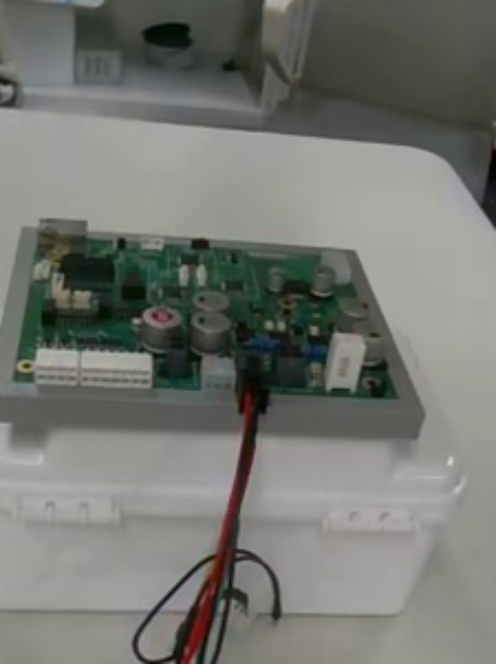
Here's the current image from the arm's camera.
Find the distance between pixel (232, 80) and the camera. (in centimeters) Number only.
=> 295.4
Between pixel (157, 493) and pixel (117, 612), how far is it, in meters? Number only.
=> 0.106
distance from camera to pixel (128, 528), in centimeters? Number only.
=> 40.6
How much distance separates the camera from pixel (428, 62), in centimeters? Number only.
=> 193.6
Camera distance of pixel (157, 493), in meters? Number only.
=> 0.389
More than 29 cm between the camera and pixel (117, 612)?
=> yep
